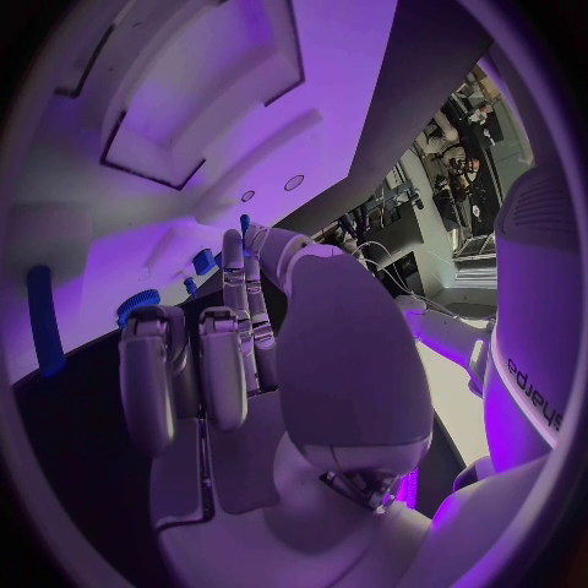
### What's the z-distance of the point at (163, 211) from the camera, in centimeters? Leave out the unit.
8.7

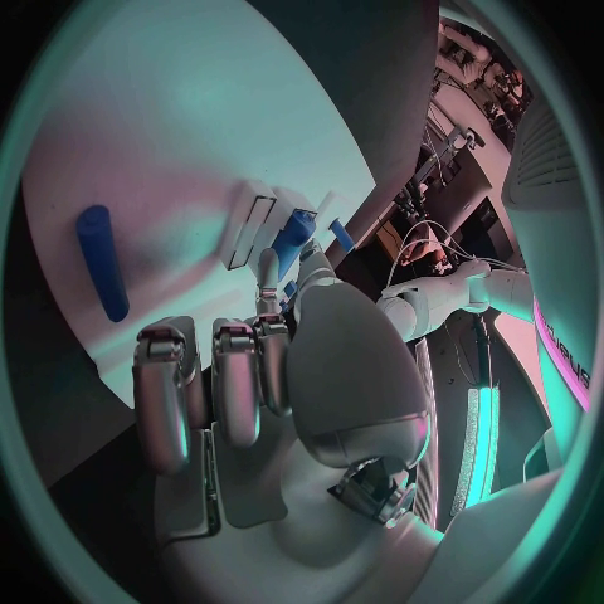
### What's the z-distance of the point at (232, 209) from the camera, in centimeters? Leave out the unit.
9.9

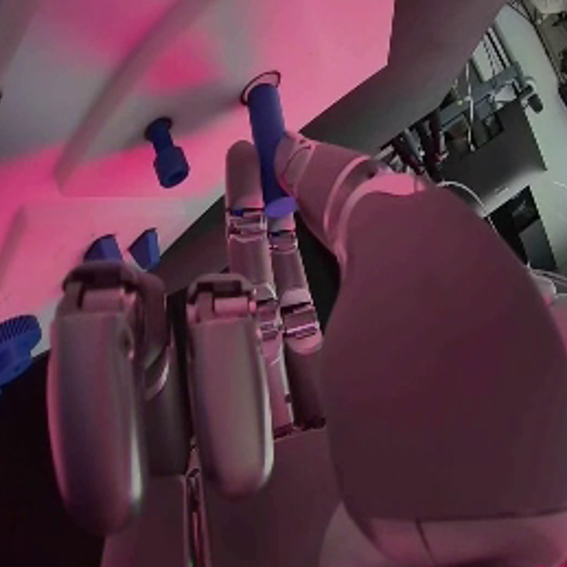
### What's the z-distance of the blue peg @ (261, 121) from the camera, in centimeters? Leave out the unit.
12.7

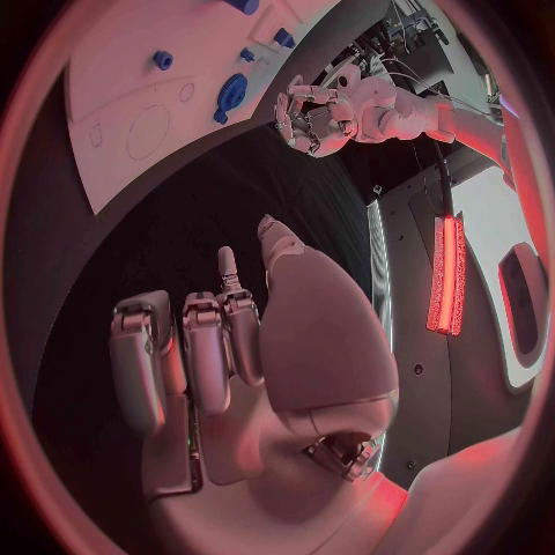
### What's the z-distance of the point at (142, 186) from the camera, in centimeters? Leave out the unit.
19.2

